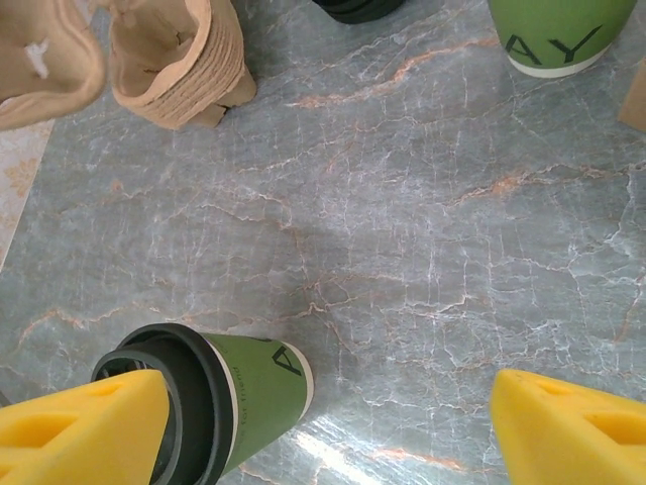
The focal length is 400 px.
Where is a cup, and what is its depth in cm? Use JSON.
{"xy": [217, 394], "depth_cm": 17.9}
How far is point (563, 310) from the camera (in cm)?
21.4
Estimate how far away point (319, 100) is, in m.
0.314
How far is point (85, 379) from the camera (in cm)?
38.9
